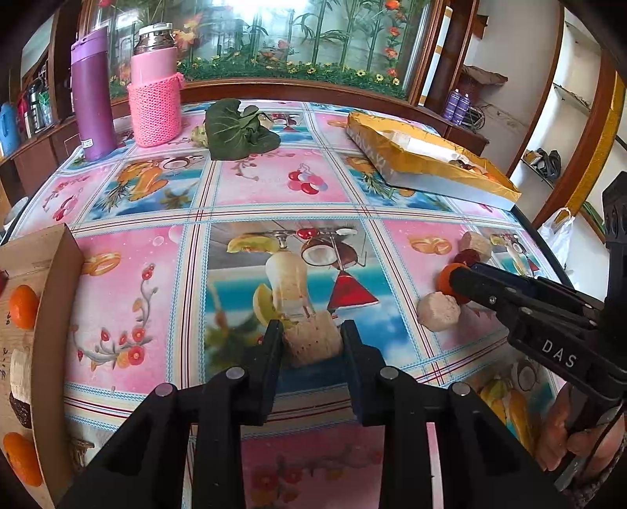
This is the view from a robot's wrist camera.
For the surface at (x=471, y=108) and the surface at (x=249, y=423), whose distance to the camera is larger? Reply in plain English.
In this photo, of the surface at (x=471, y=108) and the surface at (x=249, y=423), the more distant one is the surface at (x=471, y=108).
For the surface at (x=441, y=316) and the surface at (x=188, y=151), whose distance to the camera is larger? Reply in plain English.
In this photo, of the surface at (x=441, y=316) and the surface at (x=188, y=151), the more distant one is the surface at (x=188, y=151).
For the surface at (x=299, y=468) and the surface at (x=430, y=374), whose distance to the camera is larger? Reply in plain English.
In this photo, of the surface at (x=299, y=468) and the surface at (x=430, y=374), the more distant one is the surface at (x=430, y=374).
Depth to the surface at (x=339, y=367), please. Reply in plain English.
The surface at (x=339, y=367) is at a depth of 122 mm.
